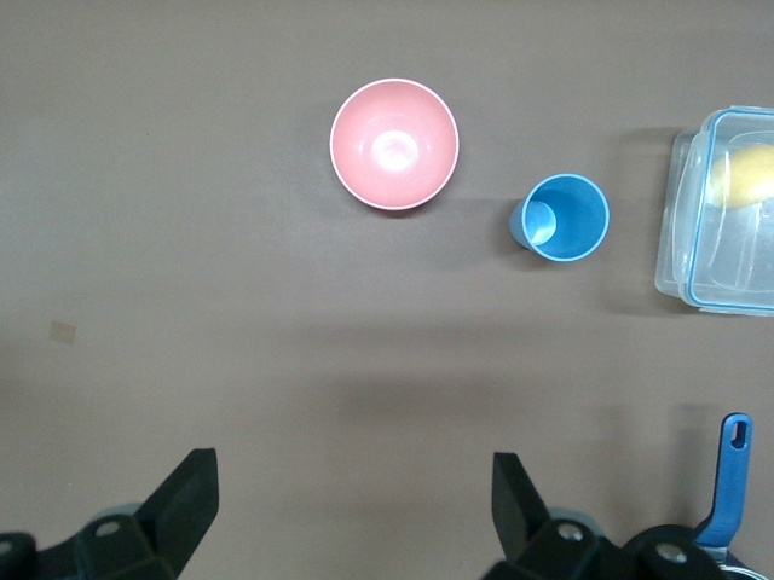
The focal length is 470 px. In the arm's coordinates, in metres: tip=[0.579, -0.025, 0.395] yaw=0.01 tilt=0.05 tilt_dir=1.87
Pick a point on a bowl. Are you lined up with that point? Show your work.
Bowl: at (393, 132)
Going straight down, the gripper lands at: (383, 319)
Offset right in the image ≈ 0.016 m
Offset up in the image ≈ 0.216 m
Image right, in the arm's axes = (cos(yaw), sin(yaw)) = (cos(0.01), sin(0.01)) = (1.000, 0.010)
Image up, in the arm's axes = (-sin(yaw), cos(yaw)) = (-0.010, 1.000)
Move = offset right · image right + offset up · image up = 0.016 · (1.000, 0.010) + 0.216 · (-0.010, 1.000) = (0.014, 0.216) m
Goal = tip + move = (0.579, -0.025) + (0.014, 0.216) = (0.593, 0.191) m
Distance to move = √(0.014² + 0.216²) = 0.216 m
Lined up (within 0.02 m)? 0.216 ≥ 0.02, so no
